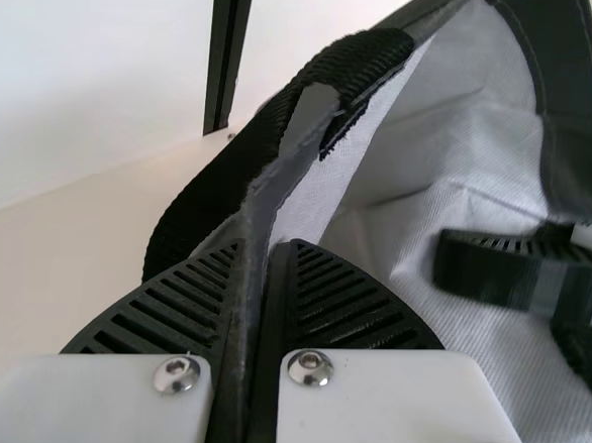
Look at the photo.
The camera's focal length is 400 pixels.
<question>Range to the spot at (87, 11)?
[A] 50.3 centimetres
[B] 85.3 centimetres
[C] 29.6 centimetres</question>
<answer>[C]</answer>
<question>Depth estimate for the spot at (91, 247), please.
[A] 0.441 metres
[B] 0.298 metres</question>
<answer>[A]</answer>
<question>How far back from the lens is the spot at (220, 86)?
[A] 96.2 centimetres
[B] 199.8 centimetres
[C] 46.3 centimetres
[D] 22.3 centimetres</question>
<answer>[C]</answer>
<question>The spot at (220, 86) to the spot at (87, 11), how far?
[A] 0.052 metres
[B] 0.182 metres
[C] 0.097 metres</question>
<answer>[B]</answer>
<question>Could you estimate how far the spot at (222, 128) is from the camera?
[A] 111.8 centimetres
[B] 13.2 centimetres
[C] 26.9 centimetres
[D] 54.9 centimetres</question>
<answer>[D]</answer>
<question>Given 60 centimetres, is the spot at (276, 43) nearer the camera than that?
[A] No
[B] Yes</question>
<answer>[B]</answer>
